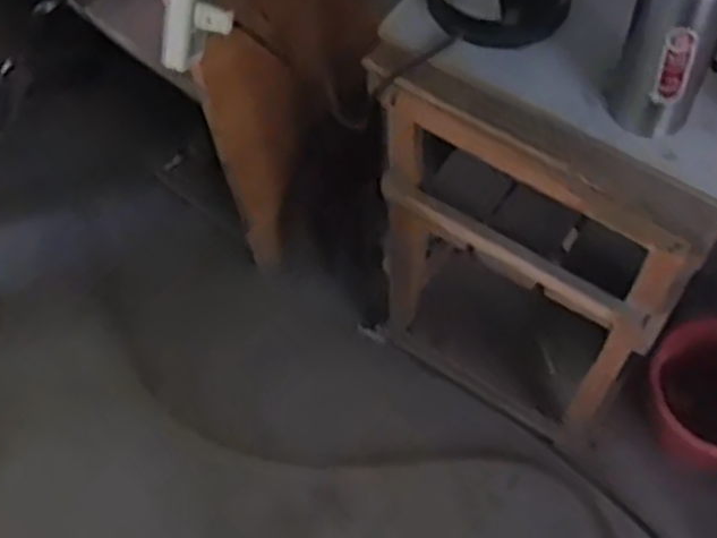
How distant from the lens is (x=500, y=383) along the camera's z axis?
4.545ft

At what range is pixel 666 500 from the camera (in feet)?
4.379

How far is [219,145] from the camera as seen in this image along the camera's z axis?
125.4cm

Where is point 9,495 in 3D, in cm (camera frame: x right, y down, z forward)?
(-53.5, 34.9, 141.1)

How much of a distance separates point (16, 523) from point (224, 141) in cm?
67.8

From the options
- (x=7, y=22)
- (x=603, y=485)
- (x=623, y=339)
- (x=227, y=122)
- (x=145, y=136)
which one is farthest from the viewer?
(x=7, y=22)

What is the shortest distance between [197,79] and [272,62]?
108mm

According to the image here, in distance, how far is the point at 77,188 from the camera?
1.588m

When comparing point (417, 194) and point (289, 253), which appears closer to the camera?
point (417, 194)

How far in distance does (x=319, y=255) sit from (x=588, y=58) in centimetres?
67.6

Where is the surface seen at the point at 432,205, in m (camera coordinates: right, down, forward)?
(0.088, -0.076, 1.016)

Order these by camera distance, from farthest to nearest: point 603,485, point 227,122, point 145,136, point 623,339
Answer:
point 145,136, point 603,485, point 227,122, point 623,339

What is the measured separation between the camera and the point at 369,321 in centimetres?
151.7

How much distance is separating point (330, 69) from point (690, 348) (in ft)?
2.477

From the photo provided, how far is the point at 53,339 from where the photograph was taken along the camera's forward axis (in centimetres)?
153.1

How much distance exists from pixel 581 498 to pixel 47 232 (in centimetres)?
103.0

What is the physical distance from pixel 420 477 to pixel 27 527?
0.608m

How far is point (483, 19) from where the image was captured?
830mm

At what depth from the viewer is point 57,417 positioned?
148.3cm

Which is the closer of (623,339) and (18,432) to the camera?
(623,339)

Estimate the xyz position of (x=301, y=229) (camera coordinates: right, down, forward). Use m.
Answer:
(-0.090, -0.065, 1.408)

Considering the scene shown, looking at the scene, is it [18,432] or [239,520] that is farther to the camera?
[18,432]

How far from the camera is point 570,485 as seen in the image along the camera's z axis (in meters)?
1.371
